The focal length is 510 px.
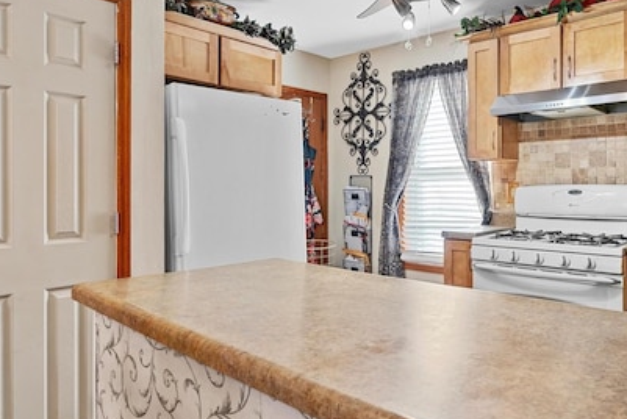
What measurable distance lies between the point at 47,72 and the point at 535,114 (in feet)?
8.92

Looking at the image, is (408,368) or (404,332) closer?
(408,368)

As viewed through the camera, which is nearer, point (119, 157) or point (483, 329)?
point (483, 329)

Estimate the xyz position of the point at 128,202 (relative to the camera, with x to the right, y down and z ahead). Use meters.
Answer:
(-0.82, -0.04, 2.44)

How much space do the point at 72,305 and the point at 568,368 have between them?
7.15 feet

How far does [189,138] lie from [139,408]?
1785mm

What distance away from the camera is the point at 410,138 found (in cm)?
407

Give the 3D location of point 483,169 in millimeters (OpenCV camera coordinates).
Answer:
(1274, -298, 3626)

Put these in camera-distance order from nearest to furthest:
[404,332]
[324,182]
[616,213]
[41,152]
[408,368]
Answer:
[408,368]
[404,332]
[41,152]
[616,213]
[324,182]

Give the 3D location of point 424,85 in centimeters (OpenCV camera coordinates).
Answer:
(90, -100, 396)

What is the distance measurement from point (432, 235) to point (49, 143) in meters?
2.81

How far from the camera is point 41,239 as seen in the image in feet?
7.30

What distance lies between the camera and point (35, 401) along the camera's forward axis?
7.33 feet

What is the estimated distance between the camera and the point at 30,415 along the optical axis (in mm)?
2226

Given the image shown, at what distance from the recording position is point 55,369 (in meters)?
2.28

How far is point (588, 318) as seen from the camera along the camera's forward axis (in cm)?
75

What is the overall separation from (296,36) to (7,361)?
293 centimetres

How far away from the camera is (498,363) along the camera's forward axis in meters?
0.58

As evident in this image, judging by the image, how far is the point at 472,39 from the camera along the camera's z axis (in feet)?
10.9

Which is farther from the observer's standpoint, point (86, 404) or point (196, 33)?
point (196, 33)

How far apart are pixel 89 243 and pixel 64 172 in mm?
318

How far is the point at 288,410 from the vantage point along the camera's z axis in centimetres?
66

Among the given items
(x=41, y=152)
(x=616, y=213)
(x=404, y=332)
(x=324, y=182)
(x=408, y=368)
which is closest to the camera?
(x=408, y=368)
